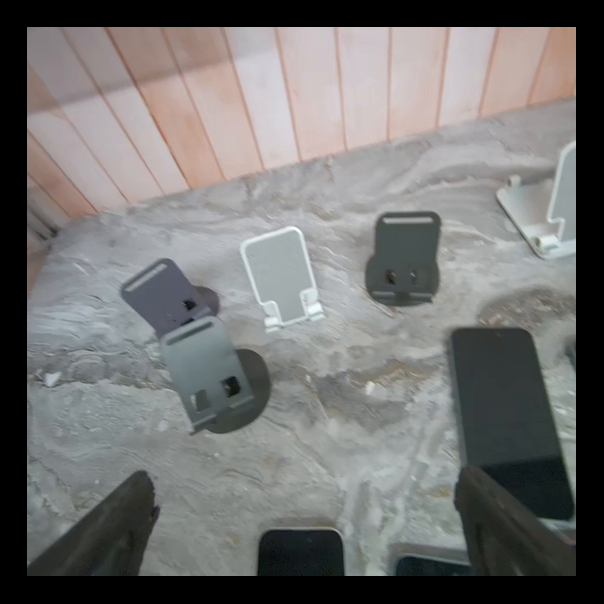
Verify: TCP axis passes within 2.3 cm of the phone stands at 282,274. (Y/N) N
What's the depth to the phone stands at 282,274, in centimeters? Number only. 33
